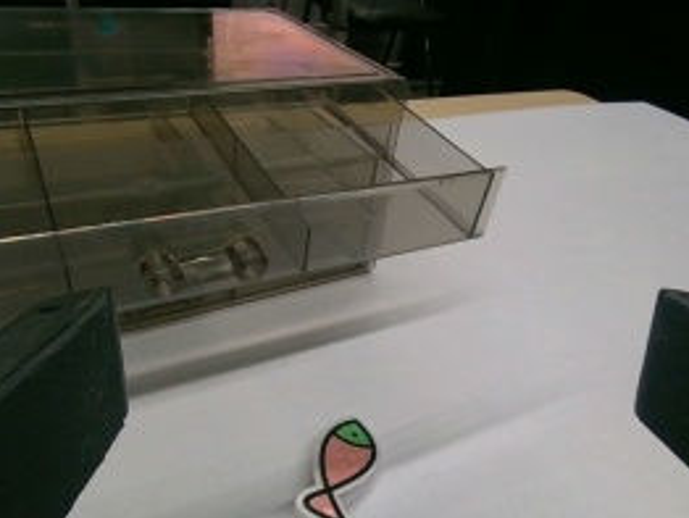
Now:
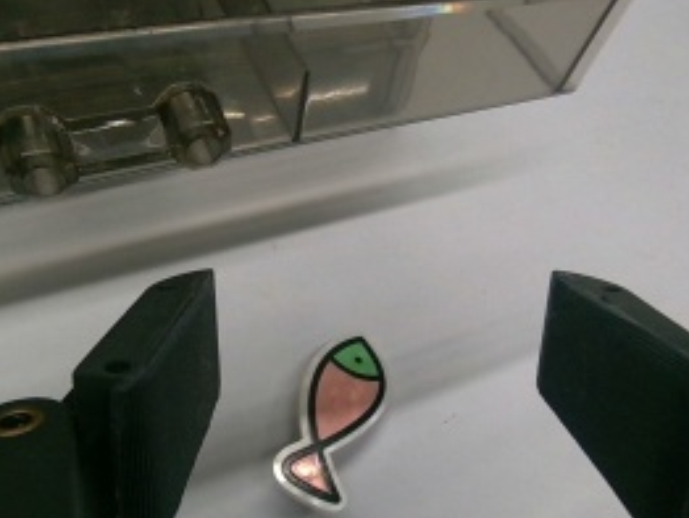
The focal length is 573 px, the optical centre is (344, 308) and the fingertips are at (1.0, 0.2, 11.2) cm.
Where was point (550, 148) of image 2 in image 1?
[490, 286]
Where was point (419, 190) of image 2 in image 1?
[392, 319]
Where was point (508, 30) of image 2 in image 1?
[433, 200]
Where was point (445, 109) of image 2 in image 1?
[398, 249]
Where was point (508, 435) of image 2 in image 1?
[476, 486]
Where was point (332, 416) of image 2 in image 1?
[338, 471]
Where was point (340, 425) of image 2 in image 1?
[345, 476]
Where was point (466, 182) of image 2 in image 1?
[427, 312]
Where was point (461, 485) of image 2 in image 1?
out of view
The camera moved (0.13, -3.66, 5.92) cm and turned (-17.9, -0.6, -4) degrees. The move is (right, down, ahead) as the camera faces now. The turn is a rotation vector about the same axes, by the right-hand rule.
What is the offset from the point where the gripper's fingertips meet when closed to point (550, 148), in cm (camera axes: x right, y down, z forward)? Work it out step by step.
In image 1: (490, 286)
Lens distortion: small
With the camera's turn undone = (490, 286) rotated by (17.9, 0.6, 4) degrees = (513, 110)
Parallax in y = 110 - 148 = -38 px
Pixels from centre = 110 - 308 = -198 px
Depth = (focal length * move down - pixels from centre * move ahead) / parallax = (573 * (-3.66) - (-198) * 5.92) / (-38) = (-2097.18 - (-1172.16)) / (-38) = -925.02 / (-38) = 24.3 cm
Right of the camera = (x - centre x) * depth / focal length = (550 - 344) * 24.3 / 573 = 8.7 cm
Down from the camera = (y - centre y) * depth / focal length = (148 - 308) * 24.3 / 573 = -6.8 cm
From the fingertips = (right, down, depth) - fingertips = (8.7, -6.8, 24.3) - (1.0, 0.2, 11.2) = (7.7, -7.0, 13.1) cm
Between the fingers? no
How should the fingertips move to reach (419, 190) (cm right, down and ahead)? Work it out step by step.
In image 1: (392, 319)
Lens distortion: small
With the camera's turn undone = (392, 319) rotated by (17.9, 0.6, 4) degrees = (406, 139)
Parallax in y = 139 - 190 = -51 px
Pixels from centre = 139 - 308 = -169 px
Depth = (focal length * move down - pixels from centre * move ahead) / parallax = (573 * (-3.66) - (-169) * 5.92) / (-51) = (-2097.18 - (-1000.48)) / (-51) = -1096.7 / (-51) = 21.5 cm
Right of the camera = (x - centre x) * depth / focal length = (419 - 344) * 21.5 / 573 = 2.8 cm
Down from the camera = (y - centre y) * depth / focal length = (190 - 308) * 21.5 / 573 = -4.4 cm
From the fingertips = (right, down, depth) - fingertips = (2.8, -4.4, 21.5) - (1.0, 0.2, 11.2) = (1.8, -4.6, 10.3) cm
Between the fingers? no
